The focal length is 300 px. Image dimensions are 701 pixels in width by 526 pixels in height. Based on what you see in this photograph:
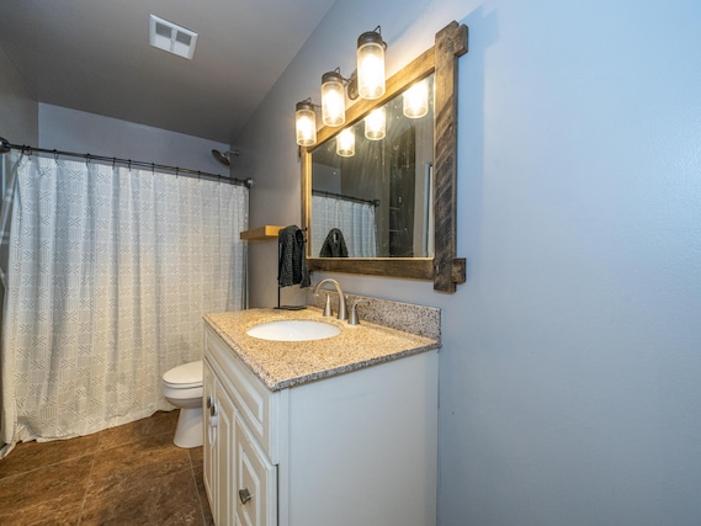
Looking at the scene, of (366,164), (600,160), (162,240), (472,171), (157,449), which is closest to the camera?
(600,160)

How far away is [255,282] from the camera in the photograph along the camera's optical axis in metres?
2.33

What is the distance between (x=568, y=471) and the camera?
0.66 m

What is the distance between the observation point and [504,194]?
0.76 metres

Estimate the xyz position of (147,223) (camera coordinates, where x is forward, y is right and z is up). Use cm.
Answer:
(208, -139, 27)

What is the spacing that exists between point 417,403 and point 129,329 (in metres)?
2.02

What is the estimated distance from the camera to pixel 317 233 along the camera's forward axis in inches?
60.9

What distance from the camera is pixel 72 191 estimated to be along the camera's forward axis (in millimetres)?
1881

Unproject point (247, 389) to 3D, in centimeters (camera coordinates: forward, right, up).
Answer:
(80, -27, -34)

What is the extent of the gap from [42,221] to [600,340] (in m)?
2.64

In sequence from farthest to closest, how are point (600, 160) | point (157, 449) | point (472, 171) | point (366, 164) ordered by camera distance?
point (157, 449), point (366, 164), point (472, 171), point (600, 160)

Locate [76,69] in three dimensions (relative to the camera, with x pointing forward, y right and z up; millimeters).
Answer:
(1875, -1672, 1183)

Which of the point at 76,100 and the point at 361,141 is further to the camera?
the point at 76,100

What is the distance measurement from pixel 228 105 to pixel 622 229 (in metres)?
2.47

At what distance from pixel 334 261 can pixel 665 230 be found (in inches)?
43.1

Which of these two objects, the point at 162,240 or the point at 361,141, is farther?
the point at 162,240

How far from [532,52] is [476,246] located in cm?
49

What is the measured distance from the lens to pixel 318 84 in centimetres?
153

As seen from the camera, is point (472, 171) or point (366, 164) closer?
point (472, 171)

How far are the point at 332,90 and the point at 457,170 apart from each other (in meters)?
0.64

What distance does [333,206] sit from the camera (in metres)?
1.44

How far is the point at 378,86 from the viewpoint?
3.30ft

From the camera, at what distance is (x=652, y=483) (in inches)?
21.6
